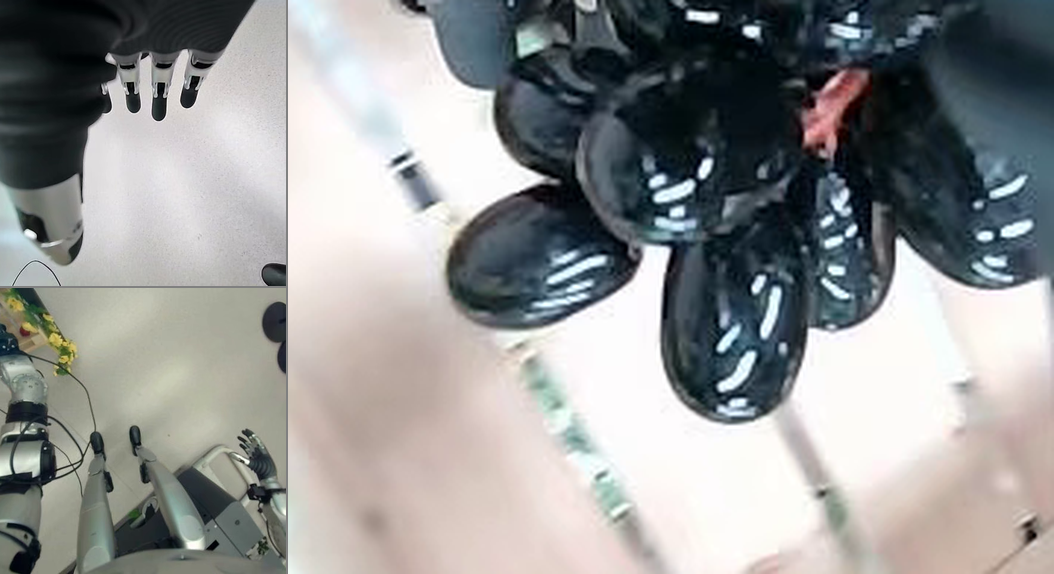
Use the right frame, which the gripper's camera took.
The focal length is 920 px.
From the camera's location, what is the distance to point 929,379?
0.386 meters

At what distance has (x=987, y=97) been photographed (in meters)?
0.064

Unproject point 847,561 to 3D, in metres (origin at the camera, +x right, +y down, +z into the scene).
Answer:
(0.076, 0.118, 0.380)

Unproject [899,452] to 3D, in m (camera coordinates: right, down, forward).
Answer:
(0.099, 0.071, 0.384)

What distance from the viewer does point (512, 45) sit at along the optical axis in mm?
161

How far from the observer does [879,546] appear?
38.4cm

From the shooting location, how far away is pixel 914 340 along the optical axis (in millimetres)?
381

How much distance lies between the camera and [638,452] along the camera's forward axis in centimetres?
34.7

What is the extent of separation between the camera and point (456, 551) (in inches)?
12.79

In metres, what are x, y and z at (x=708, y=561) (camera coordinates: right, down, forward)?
(0.015, 0.111, 0.359)

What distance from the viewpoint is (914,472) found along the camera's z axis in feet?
1.270

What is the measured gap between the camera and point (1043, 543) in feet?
1.341

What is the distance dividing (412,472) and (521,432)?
0.040m
